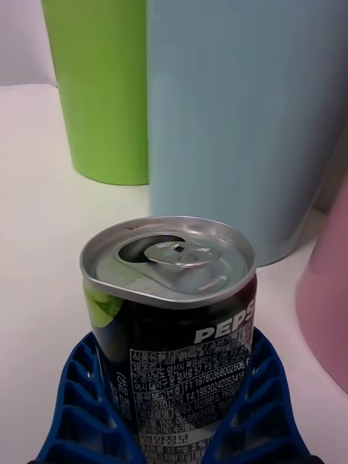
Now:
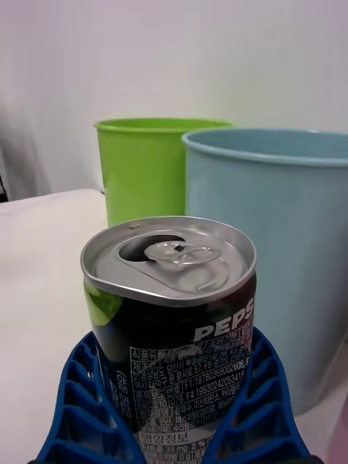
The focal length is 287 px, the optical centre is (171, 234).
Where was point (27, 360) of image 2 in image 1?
out of view
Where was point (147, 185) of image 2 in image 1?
[97, 1]
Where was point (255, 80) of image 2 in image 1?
out of view
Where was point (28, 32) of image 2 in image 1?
out of view
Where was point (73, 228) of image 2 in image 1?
[21, 118]
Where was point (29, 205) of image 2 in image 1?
out of view
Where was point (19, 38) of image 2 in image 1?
out of view
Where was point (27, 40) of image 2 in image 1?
out of view
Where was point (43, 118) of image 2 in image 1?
out of view
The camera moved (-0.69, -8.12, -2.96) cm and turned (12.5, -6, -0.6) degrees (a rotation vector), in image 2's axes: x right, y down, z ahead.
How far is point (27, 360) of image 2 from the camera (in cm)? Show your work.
In image 1: out of view, so can't triangulate
Estimated depth ≈ 29.7 cm
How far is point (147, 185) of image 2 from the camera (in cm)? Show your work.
In image 1: (97, 1)
Lens distortion: too large to triangulate
Estimated depth ≈ 29.1 cm
